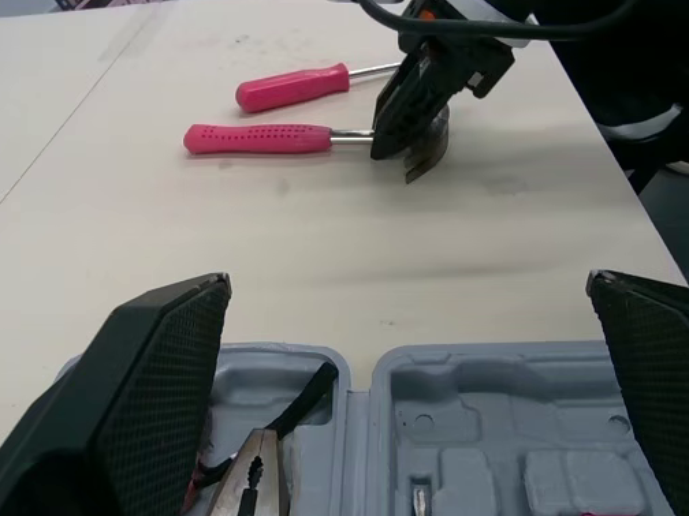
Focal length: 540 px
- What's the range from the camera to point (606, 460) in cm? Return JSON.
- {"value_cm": 17.3}
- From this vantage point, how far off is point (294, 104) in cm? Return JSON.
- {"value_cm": 40.8}
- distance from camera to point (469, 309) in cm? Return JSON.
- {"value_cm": 24.5}
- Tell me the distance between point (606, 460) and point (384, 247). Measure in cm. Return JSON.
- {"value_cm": 14.5}
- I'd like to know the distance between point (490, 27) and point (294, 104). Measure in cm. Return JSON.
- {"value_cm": 19.6}
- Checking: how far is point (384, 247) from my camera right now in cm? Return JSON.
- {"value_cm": 28.1}
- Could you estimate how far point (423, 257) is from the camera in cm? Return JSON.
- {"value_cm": 27.3}
